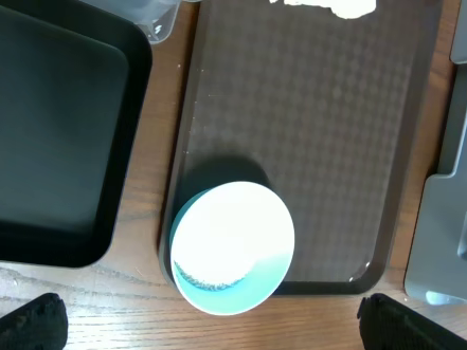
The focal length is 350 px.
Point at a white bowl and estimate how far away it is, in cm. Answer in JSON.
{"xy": [232, 234], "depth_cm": 33.4}
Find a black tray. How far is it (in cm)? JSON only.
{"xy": [11, 77], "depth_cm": 25.4}
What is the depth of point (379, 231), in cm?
43.3
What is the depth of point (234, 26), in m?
0.32
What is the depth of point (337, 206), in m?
0.40
